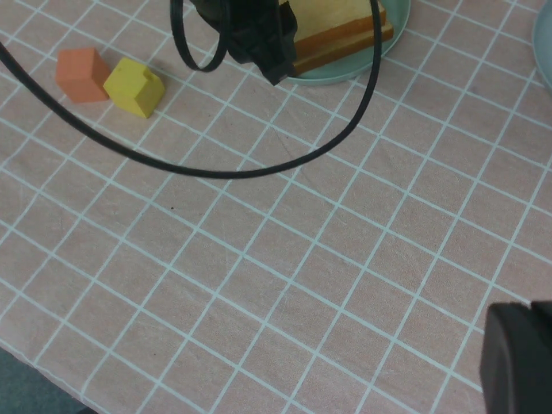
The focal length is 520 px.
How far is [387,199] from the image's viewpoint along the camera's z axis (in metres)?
0.455

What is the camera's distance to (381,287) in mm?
426

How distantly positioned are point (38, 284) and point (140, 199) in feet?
0.361

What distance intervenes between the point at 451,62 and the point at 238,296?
303 millimetres

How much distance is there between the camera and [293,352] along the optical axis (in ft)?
1.363

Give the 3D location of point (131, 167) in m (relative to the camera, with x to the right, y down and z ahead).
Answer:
(-0.133, -0.036, 0.497)

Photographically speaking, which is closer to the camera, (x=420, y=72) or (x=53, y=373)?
(x=53, y=373)

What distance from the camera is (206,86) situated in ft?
1.718

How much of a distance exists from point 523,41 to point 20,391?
3.647ft

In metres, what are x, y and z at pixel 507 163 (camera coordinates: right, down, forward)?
(0.207, -0.040, 0.455)

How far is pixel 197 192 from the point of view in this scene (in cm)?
48.0

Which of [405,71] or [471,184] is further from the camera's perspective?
[405,71]

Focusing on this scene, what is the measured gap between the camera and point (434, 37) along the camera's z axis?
515 mm

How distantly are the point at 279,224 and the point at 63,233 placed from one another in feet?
0.628

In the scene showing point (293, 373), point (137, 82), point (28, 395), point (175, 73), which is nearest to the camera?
point (293, 373)

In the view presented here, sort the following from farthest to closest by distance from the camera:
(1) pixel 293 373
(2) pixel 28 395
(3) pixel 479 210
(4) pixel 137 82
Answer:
(2) pixel 28 395
(4) pixel 137 82
(3) pixel 479 210
(1) pixel 293 373

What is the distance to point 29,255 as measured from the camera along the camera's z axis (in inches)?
18.73

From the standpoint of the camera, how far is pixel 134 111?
51.3 centimetres

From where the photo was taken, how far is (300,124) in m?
0.495

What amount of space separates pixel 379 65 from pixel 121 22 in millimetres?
279

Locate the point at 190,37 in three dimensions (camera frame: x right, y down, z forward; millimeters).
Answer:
(-87, -174, 549)

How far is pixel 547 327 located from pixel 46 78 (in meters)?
0.555

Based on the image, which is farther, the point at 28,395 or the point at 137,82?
the point at 28,395
